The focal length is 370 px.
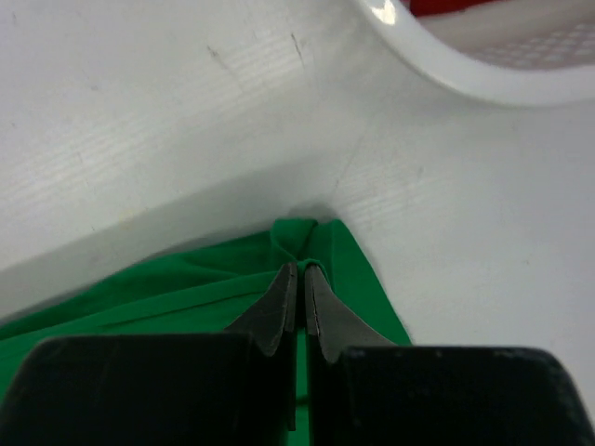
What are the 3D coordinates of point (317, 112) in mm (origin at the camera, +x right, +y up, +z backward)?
(7, 64, -200)

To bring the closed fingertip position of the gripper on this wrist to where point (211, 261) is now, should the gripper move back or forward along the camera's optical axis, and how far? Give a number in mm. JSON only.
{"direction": "forward", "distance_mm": 65}

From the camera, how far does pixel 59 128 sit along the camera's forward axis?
19.7 cm

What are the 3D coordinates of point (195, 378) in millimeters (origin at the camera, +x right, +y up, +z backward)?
(-9, -13, -32)

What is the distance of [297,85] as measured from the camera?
0.640 feet

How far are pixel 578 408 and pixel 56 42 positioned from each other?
0.240 metres

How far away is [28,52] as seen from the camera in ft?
0.605

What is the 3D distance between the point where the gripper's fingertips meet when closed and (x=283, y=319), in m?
0.061

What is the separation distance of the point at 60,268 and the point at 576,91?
0.272m

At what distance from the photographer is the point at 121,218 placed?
0.215 meters

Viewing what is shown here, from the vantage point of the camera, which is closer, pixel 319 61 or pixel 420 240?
pixel 319 61

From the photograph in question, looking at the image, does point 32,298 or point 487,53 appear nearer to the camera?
point 487,53

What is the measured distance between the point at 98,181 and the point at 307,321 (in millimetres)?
175

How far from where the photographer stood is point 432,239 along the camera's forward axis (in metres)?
0.228

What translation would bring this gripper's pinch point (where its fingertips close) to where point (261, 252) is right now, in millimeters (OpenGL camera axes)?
(-24, 4, -64)

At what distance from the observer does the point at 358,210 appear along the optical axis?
0.220 metres

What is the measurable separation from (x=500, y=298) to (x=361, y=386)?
9.88 inches

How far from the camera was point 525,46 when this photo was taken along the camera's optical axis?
17.0cm

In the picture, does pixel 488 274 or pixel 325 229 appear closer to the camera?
pixel 325 229

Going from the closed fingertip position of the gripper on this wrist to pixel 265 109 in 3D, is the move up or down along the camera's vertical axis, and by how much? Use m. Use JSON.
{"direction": "up", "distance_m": 0.083}

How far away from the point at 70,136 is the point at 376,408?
0.226 meters

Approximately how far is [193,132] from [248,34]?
0.058m

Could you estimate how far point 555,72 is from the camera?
116mm

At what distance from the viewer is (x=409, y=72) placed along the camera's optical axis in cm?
19.5

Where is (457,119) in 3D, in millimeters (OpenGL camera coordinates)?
(86, 62, -205)
